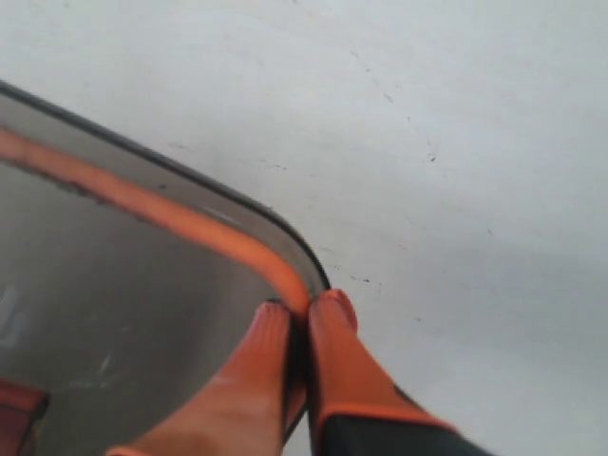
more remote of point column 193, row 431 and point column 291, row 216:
point column 291, row 216
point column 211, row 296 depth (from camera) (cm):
19.7
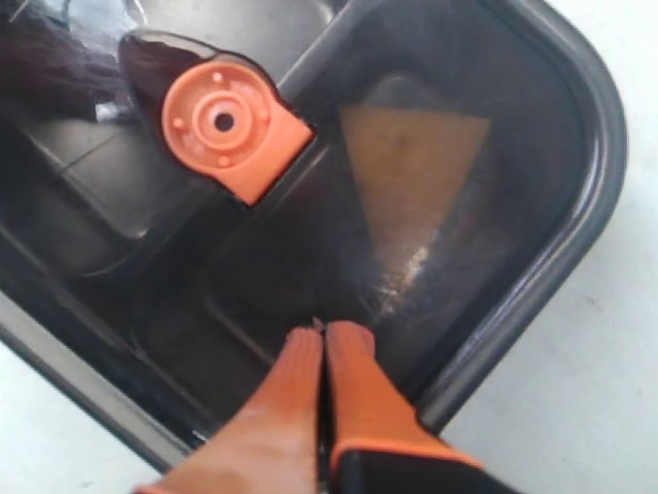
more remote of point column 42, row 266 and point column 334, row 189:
point column 334, row 189
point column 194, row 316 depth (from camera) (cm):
18.9
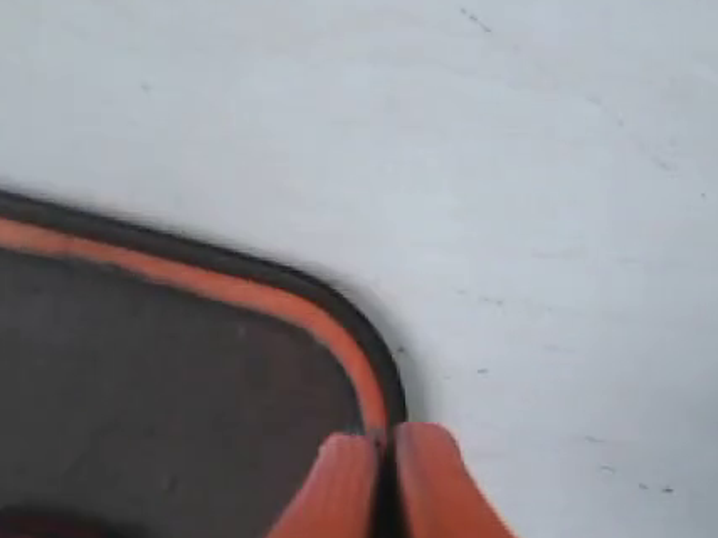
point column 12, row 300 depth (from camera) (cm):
20.0
